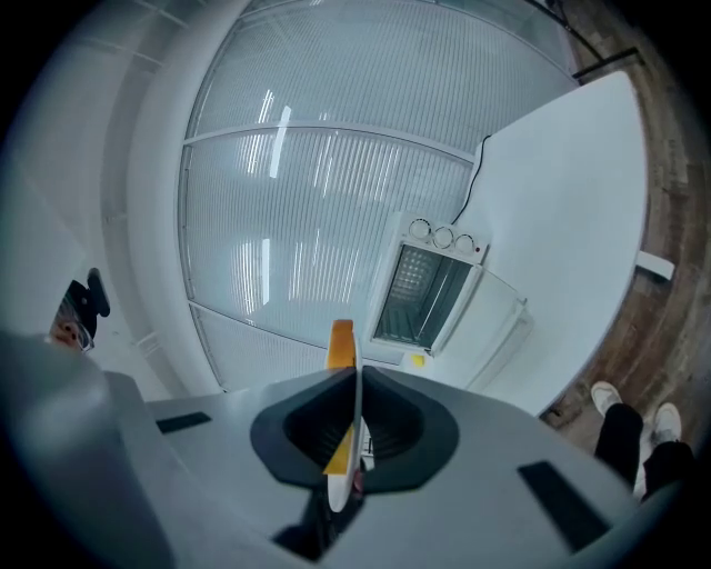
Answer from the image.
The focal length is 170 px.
> Find the distance between the spot at pixel x=480, y=186 and the camera.
[A] 2.279 metres
[B] 1.055 metres
[C] 0.226 metres
[D] 0.488 metres
D
> Depth comparison between the spot at pixel x=422, y=219 and the spot at pixel x=266, y=182: which is farther?
[A] the spot at pixel x=422, y=219
[B] the spot at pixel x=266, y=182
B
> Could you tell me how far apart the spot at pixel x=378, y=195 and the spot at pixel x=249, y=307 really are?
[A] 0.934 metres
[B] 1.861 metres
A
> I wonder if the spot at pixel x=249, y=307 is further away from the camera than the spot at pixel x=222, y=223.
[A] Yes
[B] No
A
> In this picture, how far from the camera is the spot at pixel x=419, y=211?
[A] 0.308 metres
[B] 0.438 metres
[C] 0.624 metres
C
> i need the depth for the spot at pixel x=378, y=195
[A] 0.303 metres
[B] 0.149 metres
[C] 0.616 metres
[D] 1.253 metres
C
